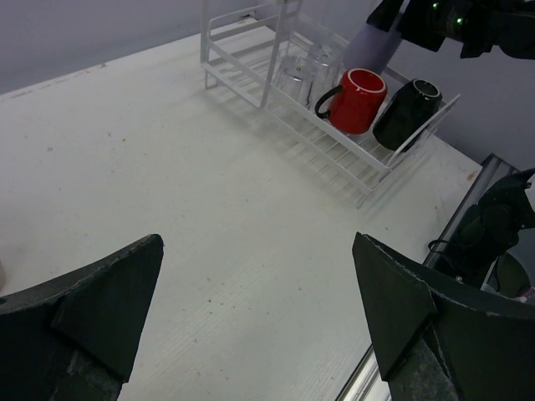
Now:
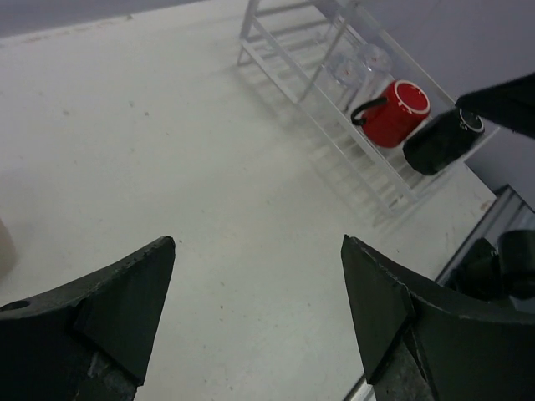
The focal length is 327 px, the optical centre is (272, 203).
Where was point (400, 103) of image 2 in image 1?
[358, 88]
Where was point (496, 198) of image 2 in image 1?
[482, 168]
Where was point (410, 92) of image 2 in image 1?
[364, 76]
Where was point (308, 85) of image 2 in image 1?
[265, 86]
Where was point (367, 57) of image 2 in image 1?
[317, 54]
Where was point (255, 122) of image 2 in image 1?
[227, 133]
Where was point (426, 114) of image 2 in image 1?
[384, 93]
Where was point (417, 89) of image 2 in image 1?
[370, 73]
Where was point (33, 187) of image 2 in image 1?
[21, 214]
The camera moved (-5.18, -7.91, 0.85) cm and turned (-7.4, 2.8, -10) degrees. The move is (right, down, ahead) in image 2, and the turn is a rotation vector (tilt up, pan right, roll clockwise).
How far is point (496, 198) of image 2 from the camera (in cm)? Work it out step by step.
Match in image 1: (482, 168)
Lens distortion: small
With the camera's turn undone = (482, 168) rotated by (7.4, -2.8, 10) degrees = (469, 162)
Parallax in y = 162 - 198 = -36 px
Pixels from centre = 162 - 203 = -41 px
Depth = (focal length * move down - pixels from centre * move ahead) / parallax = (327 * (-7.91) - (-41) * 0.85) / (-36) = (-2586.57 - (-34.85)) / (-36) = -2551.72 / (-36) = 70.9 cm
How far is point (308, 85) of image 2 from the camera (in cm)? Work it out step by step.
Match in image 1: (265, 86)
Lens distortion: small
With the camera's turn undone = (265, 86) rotated by (7.4, -2.8, 10) degrees = (274, 35)
Parallax in y = 35 - 85 = -50 px
Pixels from centre = 35 - 203 = -168 px
Depth = (focal length * move down - pixels from centre * move ahead) / parallax = (327 * (-7.91) - (-168) * 0.85) / (-50) = (-2586.57 - (-142.8)) / (-50) = -2443.77 / (-50) = 48.9 cm
